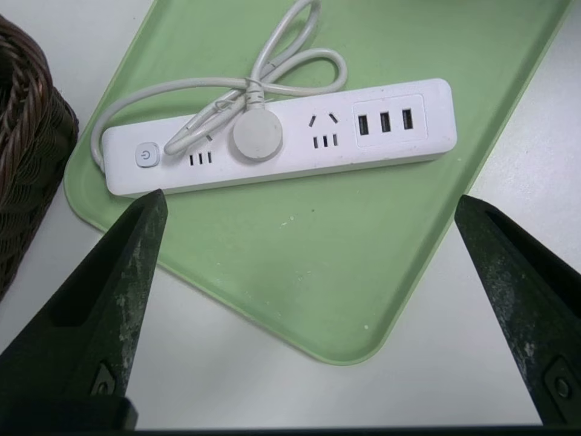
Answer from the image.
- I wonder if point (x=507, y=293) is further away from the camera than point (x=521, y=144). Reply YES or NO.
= NO
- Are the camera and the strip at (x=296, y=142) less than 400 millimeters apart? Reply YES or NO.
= YES
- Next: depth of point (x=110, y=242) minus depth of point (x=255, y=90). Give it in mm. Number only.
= -155
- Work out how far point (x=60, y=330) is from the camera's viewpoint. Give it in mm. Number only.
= 71
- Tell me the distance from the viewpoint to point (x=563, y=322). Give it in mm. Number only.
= 76
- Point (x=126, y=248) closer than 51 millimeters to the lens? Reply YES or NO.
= NO
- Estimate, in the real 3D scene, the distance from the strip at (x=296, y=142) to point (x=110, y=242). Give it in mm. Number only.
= 181
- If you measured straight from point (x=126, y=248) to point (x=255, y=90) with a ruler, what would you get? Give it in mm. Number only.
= 181
